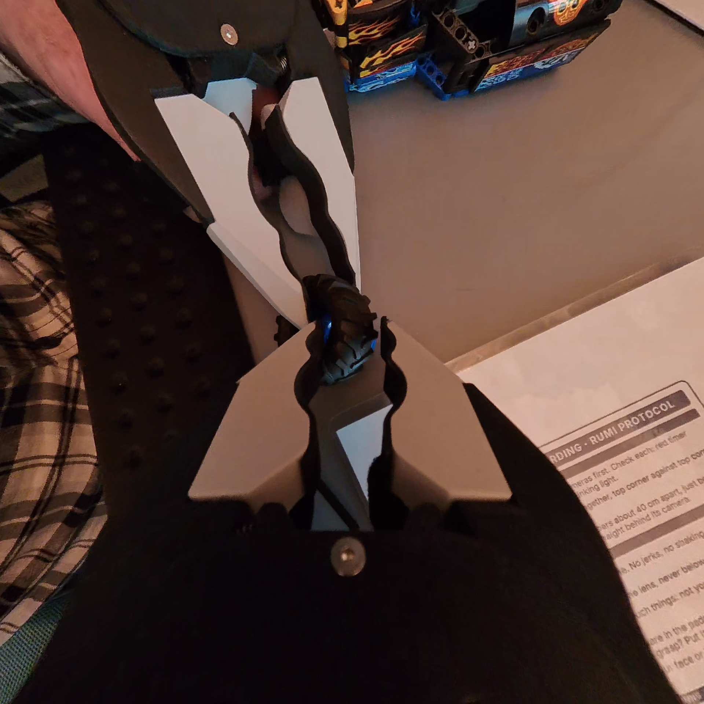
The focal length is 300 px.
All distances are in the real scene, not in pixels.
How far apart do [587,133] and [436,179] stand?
9.6cm

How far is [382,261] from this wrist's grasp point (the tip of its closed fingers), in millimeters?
57

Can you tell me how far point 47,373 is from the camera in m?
0.193

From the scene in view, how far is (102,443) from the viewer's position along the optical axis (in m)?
0.164

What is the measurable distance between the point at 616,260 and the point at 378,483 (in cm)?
18.5

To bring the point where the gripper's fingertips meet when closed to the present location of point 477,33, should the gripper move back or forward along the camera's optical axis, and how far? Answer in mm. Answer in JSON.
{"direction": "forward", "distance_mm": 20}

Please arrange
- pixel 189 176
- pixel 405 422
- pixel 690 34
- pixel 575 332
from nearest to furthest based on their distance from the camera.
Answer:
1. pixel 405 422
2. pixel 189 176
3. pixel 575 332
4. pixel 690 34

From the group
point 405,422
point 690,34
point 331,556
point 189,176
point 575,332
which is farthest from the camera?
point 690,34

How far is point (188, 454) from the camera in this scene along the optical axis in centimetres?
7.0

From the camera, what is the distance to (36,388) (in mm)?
187

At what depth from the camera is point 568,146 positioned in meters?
0.185

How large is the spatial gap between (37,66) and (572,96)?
11.20 inches

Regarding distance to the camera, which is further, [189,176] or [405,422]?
[189,176]

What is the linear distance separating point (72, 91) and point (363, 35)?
141 mm

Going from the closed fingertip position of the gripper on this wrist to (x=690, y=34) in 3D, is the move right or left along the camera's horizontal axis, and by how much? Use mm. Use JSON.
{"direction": "right", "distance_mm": 215}

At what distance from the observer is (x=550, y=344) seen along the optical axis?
164mm

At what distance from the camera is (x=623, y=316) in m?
0.162

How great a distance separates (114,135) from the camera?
12.5 centimetres

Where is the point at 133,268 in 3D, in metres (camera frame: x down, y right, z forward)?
(-0.051, -0.136, 0.183)

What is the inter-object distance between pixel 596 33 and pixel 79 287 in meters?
0.334

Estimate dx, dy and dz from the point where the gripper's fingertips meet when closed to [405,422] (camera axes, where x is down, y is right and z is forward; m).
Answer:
(0.034, 0.014, -0.073)

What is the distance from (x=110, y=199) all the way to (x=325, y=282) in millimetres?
171

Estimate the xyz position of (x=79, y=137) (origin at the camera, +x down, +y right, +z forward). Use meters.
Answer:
(-0.152, -0.193, 0.209)

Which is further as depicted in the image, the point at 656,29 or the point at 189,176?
the point at 656,29

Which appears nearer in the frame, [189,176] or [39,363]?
[189,176]

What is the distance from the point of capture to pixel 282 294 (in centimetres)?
13.7

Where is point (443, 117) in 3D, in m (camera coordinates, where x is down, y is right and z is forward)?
(-0.159, 0.062, 0.200)
